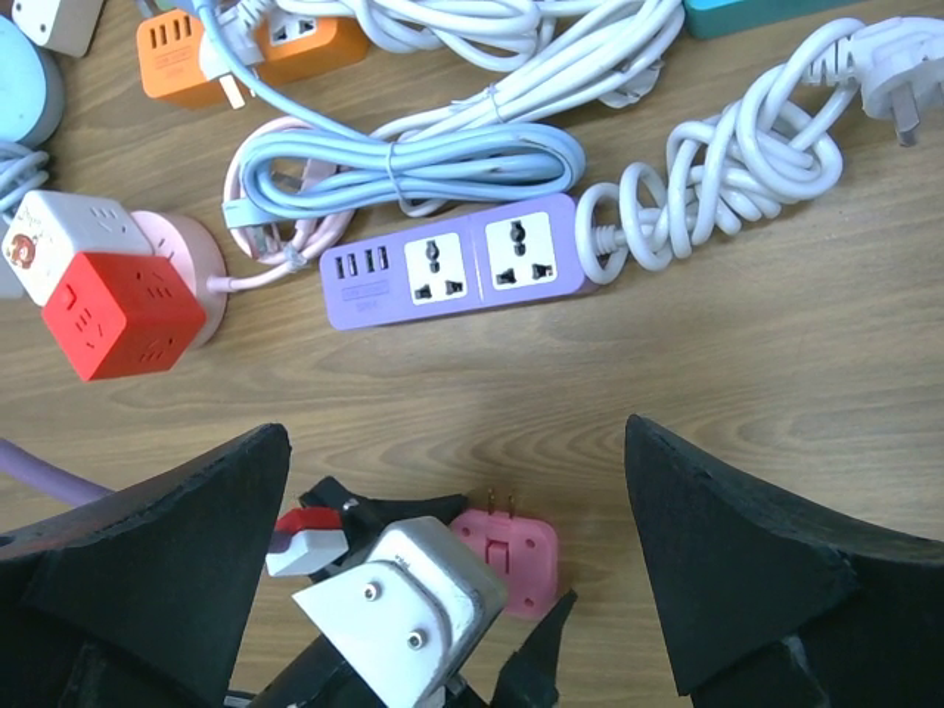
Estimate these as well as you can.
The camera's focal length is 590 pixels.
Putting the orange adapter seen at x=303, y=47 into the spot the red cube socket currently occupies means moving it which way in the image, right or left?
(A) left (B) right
A

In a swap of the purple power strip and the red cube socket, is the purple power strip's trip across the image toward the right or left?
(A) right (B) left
B

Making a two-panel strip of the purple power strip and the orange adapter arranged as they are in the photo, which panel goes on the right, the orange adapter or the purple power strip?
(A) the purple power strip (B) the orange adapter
A

